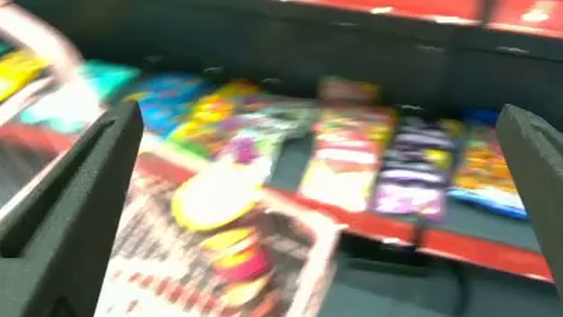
How far away does the surface at [336, 303] sit from the point where this was shot? Use millimeters. Just the number. -> 1051
How far away from the viewer does the surface at [471, 293] sit? Use millimeters. Just the number. -> 1059
distance from camera to the surface at [317, 65]? Use millimeters. Just the number. -> 935
Tell me the distance from the camera to the surface at [314, 90]. Use millimeters. Just the number. -> 987
Is the surface at [114, 54] located more distant from the camera compared to the surface at [441, 132]? -> yes
Next, the distance between the surface at [185, 42] and the surface at [471, 293]. Use millimeters. Just the number. -> 870
In this picture, how far from the camera is the surface at [185, 42]? Use millimeters. Just the number. -> 1003
